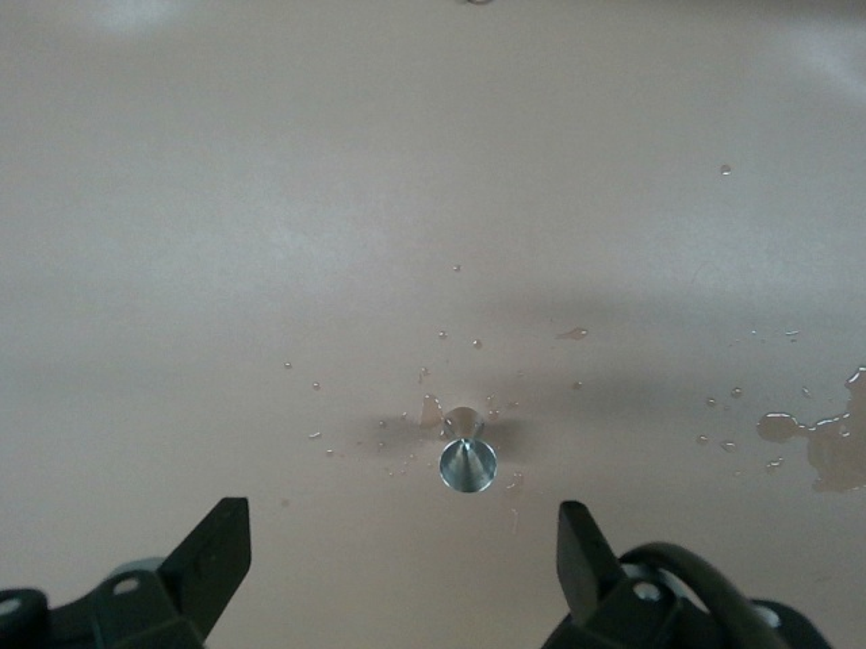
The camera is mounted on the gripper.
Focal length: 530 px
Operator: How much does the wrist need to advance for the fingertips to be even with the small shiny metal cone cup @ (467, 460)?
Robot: 26.9 centimeters
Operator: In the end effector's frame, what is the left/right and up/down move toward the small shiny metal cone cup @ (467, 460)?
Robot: right 3.5 centimeters, then down 7.0 centimeters
